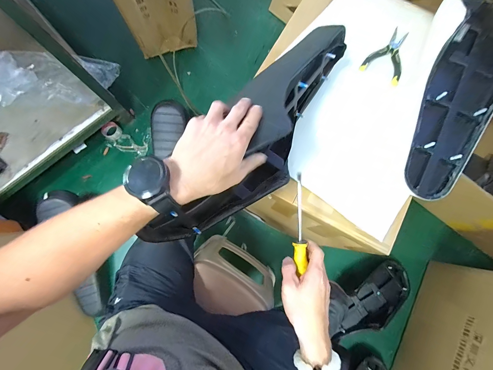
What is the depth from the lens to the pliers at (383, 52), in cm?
54.1
